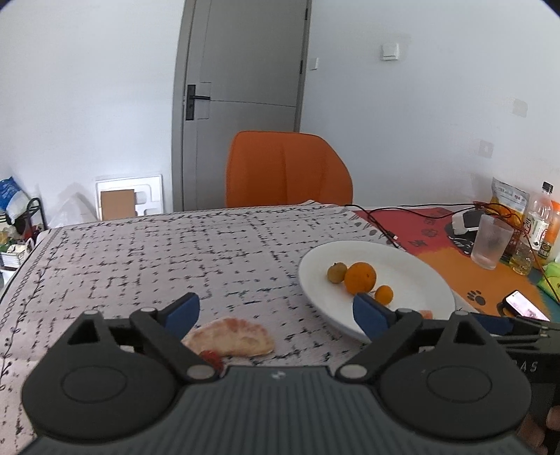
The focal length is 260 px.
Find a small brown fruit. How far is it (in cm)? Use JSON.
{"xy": [337, 272], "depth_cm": 32.6}
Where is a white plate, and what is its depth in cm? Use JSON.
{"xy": [420, 277], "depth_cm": 32.7}
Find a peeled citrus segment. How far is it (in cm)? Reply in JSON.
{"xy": [231, 338], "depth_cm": 22.9}
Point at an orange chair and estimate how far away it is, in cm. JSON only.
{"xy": [287, 172], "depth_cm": 87.4}
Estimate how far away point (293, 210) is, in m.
0.583
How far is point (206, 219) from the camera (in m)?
0.495
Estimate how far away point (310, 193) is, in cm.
90.1
